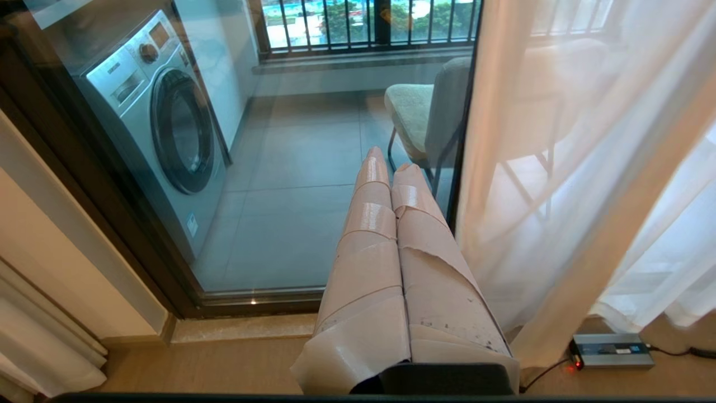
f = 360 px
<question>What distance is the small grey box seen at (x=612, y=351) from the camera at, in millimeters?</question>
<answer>1164 mm.</answer>
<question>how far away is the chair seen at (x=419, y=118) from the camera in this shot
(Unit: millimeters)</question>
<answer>799 mm.</answer>
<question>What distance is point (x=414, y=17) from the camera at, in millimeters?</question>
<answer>646 mm.</answer>
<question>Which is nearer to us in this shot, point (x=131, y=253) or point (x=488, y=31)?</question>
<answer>Point (x=488, y=31).</answer>
